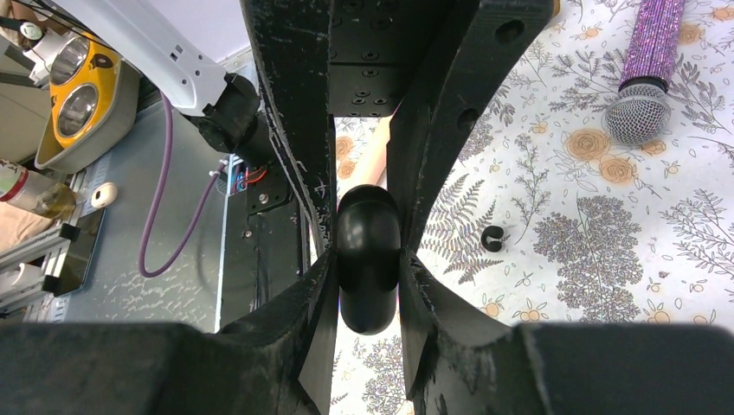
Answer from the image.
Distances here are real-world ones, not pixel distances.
The Euclidean distance from the point at (22, 78) to the point at (657, 72) measures 308 centimeters.
Measured point to point, the point at (716, 246) and the point at (175, 195) are 71 centimeters apart.
The distance separating the point at (72, 40) and the point at (624, 160) is roughly 120 centimeters.
The estimated depth of the point at (22, 78) from the camera is 222 centimeters.
